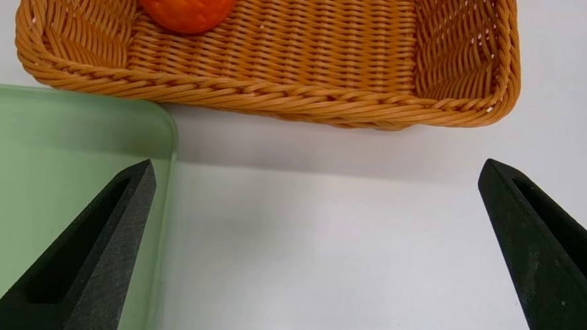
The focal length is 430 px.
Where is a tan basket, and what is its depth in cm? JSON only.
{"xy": [364, 40], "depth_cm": 34.1}
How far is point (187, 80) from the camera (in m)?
0.236
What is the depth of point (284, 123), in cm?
33.5
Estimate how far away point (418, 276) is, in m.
0.309
